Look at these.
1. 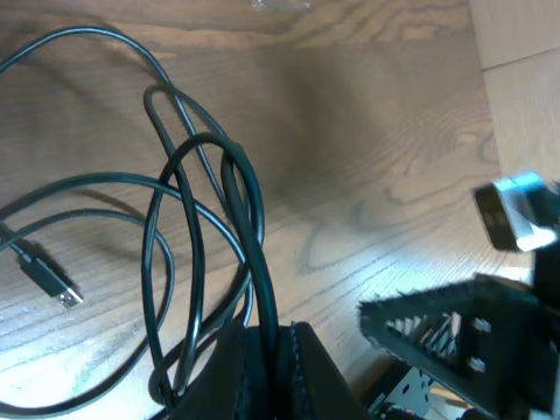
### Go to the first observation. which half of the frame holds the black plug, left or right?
left

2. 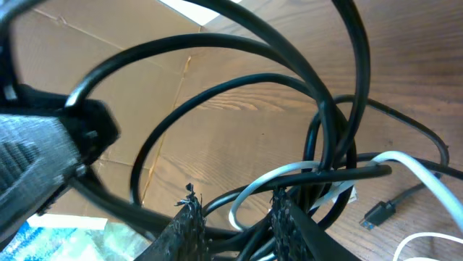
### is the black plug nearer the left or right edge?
right

